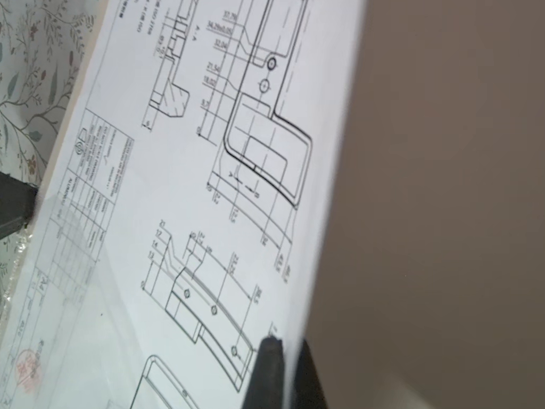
distance left right from fingers to the drawing sheet at (169, 267) (centimetres)?
Left: 4.3 cm.

Tell me whether the jaws would still fall short of the line drawing at (169, 98) once pushed 20 cm along their axis. (yes/no)
No.

Determine if the end effector, advanced 2 cm along its pointing direction, would still be short of the drawing sheet at (169, 267). (yes/no)
Yes.

how to center the jaws on the line drawing at (169, 98)? left or right, up or down, how much
Answer in centimetres.
Left: 4.5 cm and up: 4.2 cm.

